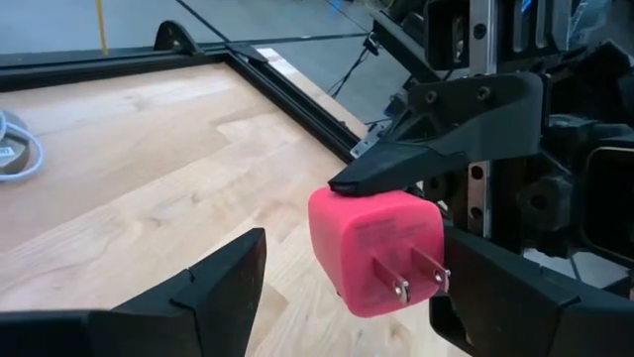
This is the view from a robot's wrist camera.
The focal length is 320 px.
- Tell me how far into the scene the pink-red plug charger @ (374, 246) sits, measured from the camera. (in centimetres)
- Looks like 9.6 cm.
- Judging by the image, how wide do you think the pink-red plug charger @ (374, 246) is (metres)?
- Just about 0.042 m.
